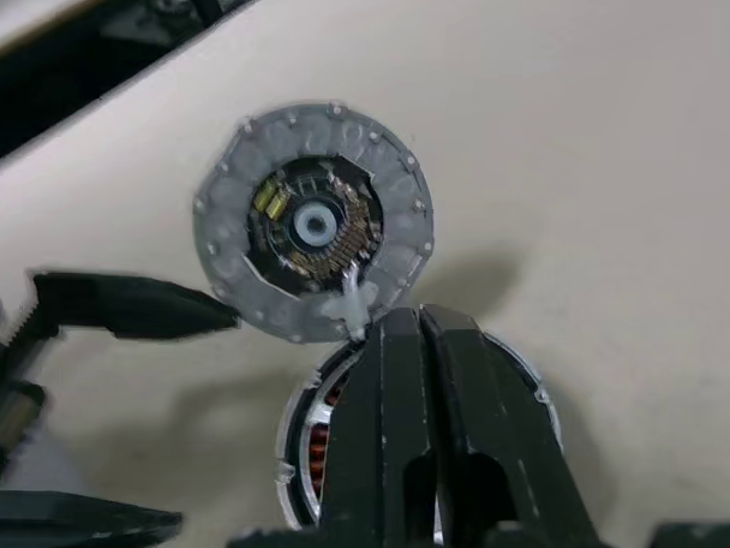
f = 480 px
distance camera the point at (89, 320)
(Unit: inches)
Around 7.0 inches
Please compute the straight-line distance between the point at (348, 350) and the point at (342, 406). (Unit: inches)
Around 3.3 inches
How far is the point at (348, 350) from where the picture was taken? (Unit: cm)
Around 15.3 centimeters
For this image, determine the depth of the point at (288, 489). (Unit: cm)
Around 14.1 centimeters
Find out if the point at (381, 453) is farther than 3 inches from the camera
No
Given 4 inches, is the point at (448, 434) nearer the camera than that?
Yes
